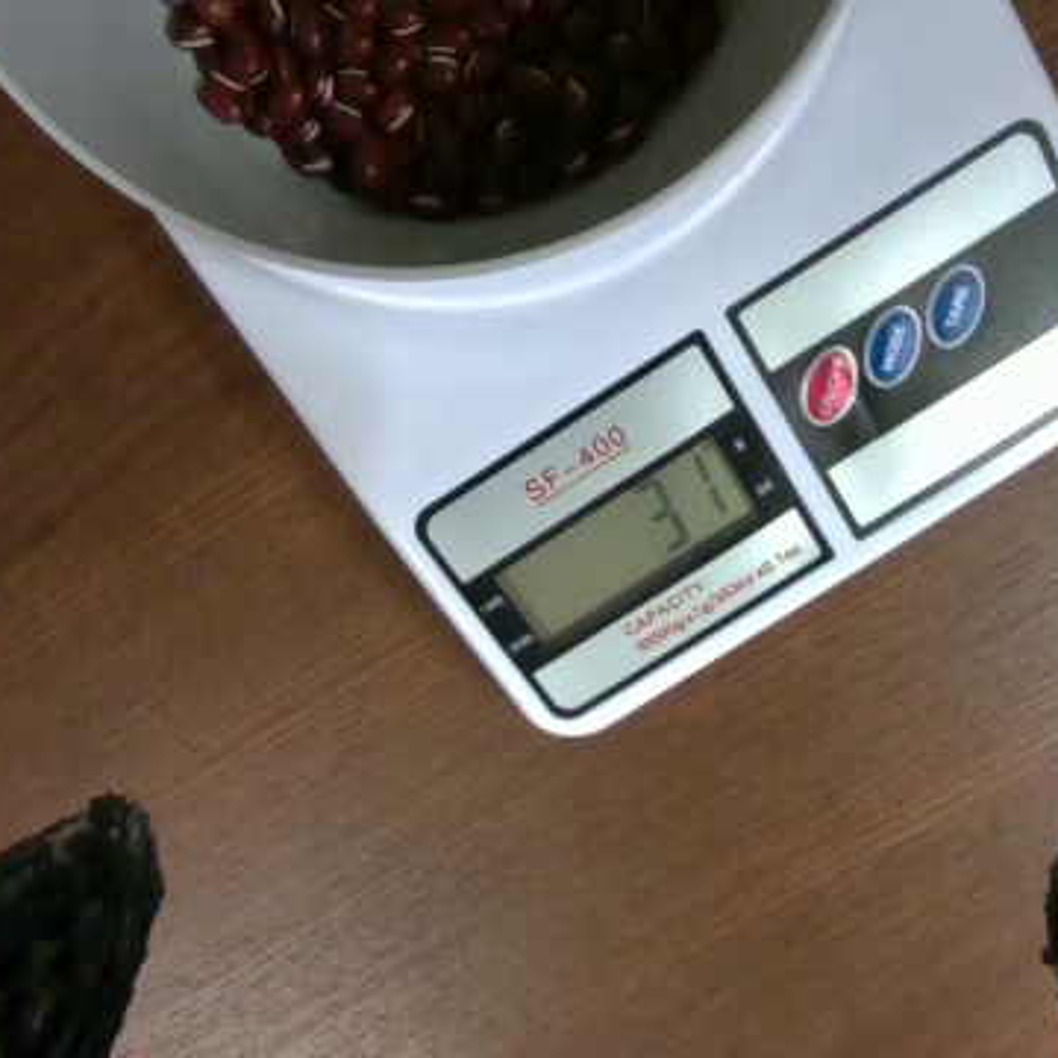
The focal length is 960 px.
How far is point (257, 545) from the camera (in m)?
0.212
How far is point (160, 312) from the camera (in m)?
0.201
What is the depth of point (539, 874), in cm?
23.0
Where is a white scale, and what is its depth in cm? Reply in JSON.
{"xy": [642, 436], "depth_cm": 18.9}
